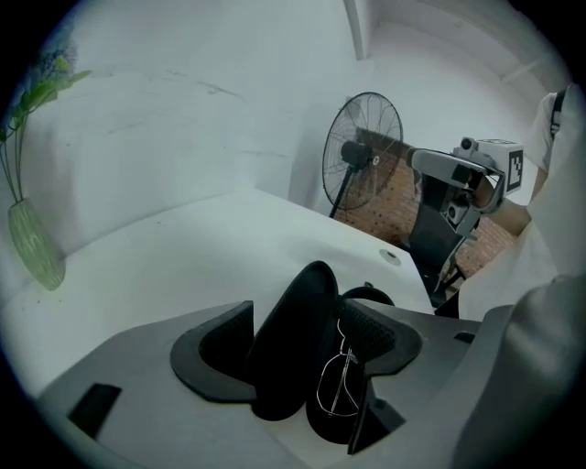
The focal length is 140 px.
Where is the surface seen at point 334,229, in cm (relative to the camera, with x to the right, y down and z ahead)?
(10.9, -1.3, 37.8)

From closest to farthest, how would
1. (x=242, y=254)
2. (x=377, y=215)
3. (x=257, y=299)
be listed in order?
(x=257, y=299) < (x=242, y=254) < (x=377, y=215)

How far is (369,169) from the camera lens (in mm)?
846

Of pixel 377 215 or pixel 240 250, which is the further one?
pixel 377 215

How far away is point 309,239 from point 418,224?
1091 millimetres

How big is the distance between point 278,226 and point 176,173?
0.886 ft

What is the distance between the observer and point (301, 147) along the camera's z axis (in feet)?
2.33

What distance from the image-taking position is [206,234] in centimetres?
23.4

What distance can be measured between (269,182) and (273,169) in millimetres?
63

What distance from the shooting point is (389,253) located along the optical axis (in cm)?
33.5

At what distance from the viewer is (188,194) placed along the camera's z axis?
0.29 m

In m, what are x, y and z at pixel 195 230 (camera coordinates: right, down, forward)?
(-0.193, -0.007, 0.233)

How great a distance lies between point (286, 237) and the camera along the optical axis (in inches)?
11.49

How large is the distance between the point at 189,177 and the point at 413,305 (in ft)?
1.83

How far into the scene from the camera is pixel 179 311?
0.380 ft

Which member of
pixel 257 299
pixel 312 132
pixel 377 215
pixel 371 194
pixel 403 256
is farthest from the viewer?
pixel 377 215

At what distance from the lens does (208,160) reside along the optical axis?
298mm

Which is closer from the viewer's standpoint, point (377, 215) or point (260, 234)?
point (260, 234)

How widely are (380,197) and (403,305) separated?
1.60 meters

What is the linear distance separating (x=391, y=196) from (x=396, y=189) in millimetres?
108

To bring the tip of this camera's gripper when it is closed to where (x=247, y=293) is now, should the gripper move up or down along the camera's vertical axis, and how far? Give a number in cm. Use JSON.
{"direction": "down", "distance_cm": 2.4}

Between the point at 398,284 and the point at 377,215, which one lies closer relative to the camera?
the point at 398,284

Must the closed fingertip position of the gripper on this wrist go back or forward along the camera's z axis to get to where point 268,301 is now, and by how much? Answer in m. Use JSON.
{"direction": "forward", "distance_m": 0.055}

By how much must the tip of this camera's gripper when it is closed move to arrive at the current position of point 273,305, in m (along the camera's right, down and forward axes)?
(-0.036, 0.037, 0.052)

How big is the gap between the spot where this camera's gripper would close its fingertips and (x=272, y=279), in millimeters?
96

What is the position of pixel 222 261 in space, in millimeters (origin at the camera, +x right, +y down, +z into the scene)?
(-112, 42, 197)

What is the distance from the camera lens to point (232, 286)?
168mm
